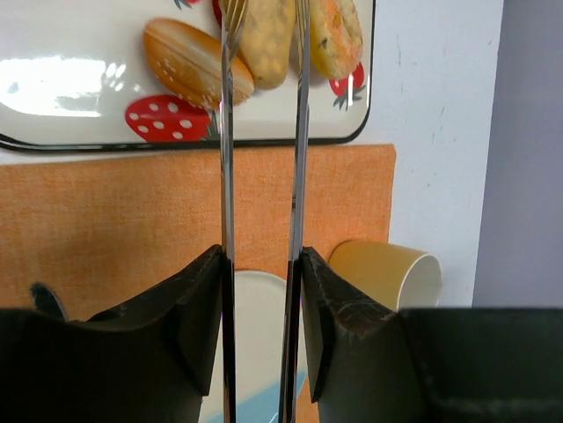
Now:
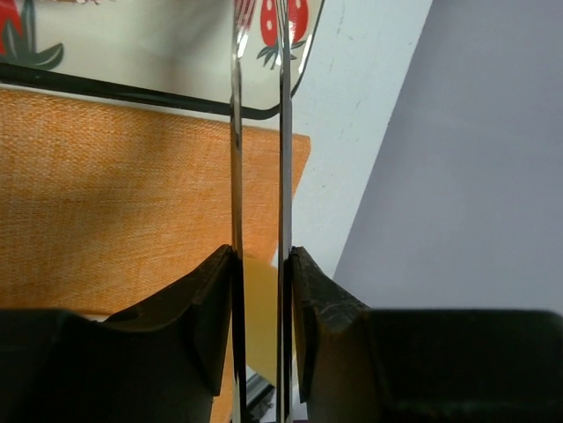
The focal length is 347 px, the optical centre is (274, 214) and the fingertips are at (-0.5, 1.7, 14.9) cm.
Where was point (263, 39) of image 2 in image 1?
[334, 93]
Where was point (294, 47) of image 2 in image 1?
[359, 90]
